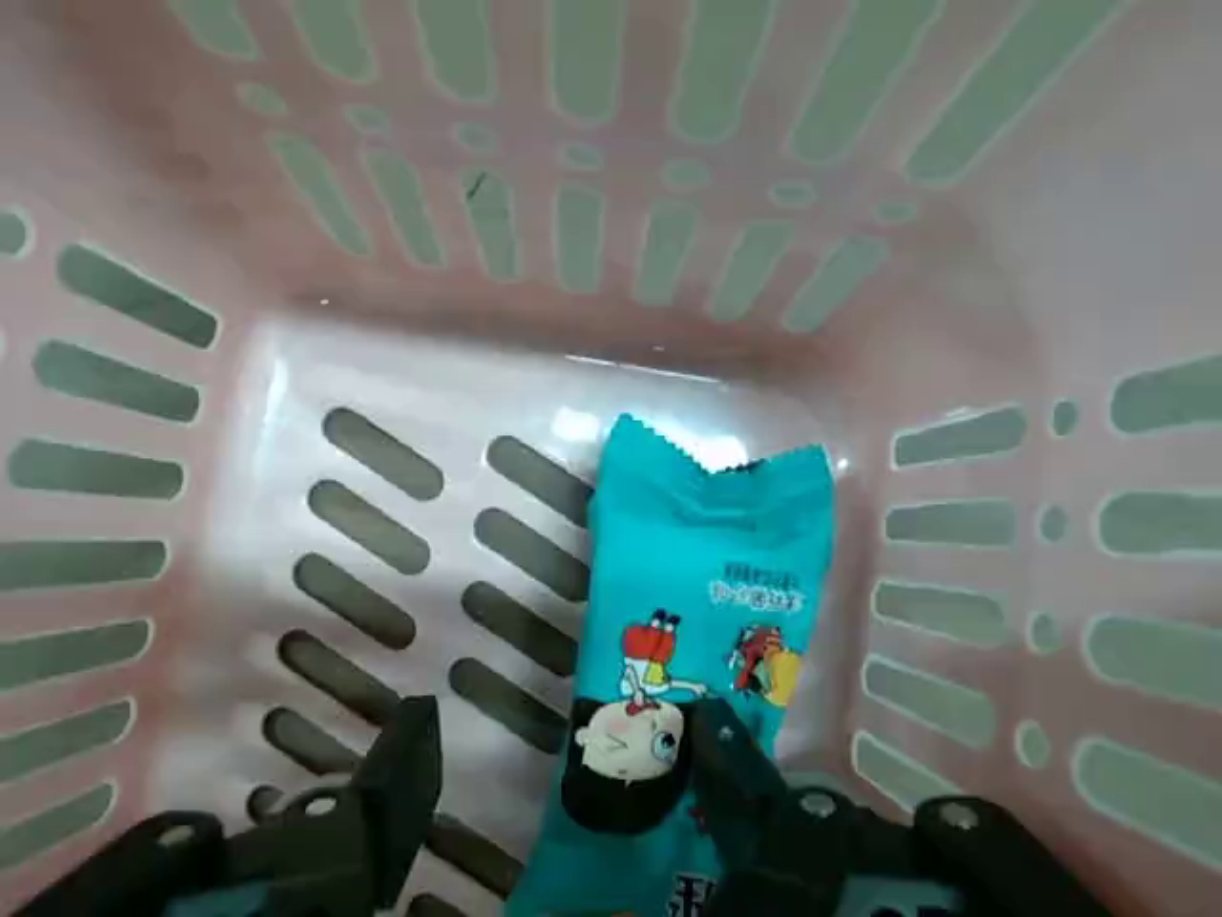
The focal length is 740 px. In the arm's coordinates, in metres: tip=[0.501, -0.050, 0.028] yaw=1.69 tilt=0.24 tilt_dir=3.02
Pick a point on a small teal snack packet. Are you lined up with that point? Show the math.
Small teal snack packet: at (711, 558)
Going straight down, the gripper lands at: (573, 720)
Error right in the picture ≈ 0.027 m
Error up in the picture ≈ 0.034 m
Picture right, in the arm's axes = (cos(yaw), sin(yaw)) = (cos(1.69), sin(1.69)) = (-0.119, 0.993)
Picture up, in the arm's axes = (-sin(yaw), cos(yaw)) = (-0.993, -0.119)
Move = error right × picture right + error up × picture up = 0.027 × (-0.119, 0.993) + 0.034 × (-0.993, -0.119) = (-0.037, 0.023) m
Goal = tip + move = (0.501, -0.050) + (-0.037, 0.023) = (0.464, -0.027) m
Length of the move = √((-0.037)² + 0.023²) = 0.044 m
Lined up (within 0.02 m)? 0.044 ≥ 0.02, so no
